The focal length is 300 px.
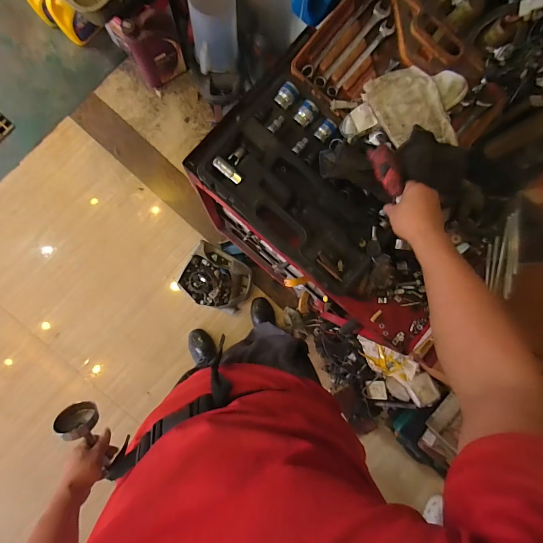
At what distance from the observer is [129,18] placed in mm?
1159

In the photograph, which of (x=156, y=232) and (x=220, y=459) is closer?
(x=220, y=459)

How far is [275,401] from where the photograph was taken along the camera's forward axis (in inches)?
15.23

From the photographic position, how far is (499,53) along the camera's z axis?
0.605 metres

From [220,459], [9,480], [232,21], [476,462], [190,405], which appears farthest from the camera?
[9,480]

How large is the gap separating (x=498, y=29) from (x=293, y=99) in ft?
1.434

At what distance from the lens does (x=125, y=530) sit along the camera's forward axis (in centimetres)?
25.3

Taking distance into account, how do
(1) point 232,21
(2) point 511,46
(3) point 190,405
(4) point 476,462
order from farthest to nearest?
(1) point 232,21, (2) point 511,46, (3) point 190,405, (4) point 476,462

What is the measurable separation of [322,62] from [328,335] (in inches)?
41.72

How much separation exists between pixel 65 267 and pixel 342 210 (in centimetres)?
137.5

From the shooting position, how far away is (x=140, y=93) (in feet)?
4.660

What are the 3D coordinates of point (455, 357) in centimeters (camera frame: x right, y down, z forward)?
(22.2, 10.3, 36.5)

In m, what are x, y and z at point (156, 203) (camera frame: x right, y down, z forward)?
(-0.540, -0.321, 1.424)

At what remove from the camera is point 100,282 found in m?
1.416

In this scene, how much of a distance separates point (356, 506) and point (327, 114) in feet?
2.053

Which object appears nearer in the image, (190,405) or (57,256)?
(190,405)

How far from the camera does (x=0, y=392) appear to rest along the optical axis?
1.351 meters

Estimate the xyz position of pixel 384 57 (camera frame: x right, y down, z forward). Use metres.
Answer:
(0.233, -0.442, 0.623)

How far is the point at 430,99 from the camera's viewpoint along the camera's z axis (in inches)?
22.26

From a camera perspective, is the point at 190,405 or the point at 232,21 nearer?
the point at 190,405

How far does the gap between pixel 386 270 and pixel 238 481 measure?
480mm

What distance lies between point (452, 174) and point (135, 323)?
1.359 m

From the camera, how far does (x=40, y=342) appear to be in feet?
4.521
